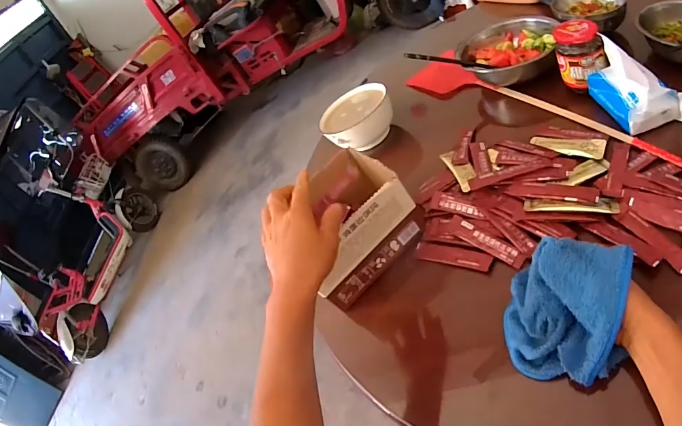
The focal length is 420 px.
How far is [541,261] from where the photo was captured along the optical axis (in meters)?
0.347

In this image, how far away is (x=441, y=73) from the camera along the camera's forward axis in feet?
2.683

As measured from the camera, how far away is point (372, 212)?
0.511 m

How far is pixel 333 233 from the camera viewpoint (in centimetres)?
41.7

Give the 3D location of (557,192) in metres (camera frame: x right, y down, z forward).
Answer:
(0.257, -0.030, 0.449)

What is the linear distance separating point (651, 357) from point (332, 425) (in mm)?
1084

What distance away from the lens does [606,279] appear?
11.68 inches

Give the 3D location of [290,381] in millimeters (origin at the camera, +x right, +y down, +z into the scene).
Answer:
(-47, 138, 326)

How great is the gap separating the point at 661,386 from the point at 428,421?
1.139 feet

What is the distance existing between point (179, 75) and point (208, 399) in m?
2.118

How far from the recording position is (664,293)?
0.341 m

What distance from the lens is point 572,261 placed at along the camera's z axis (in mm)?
325

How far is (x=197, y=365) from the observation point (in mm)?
1749

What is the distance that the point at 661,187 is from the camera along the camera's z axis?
15.24 inches

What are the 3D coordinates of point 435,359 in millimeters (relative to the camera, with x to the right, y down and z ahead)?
(136, 220, 583)
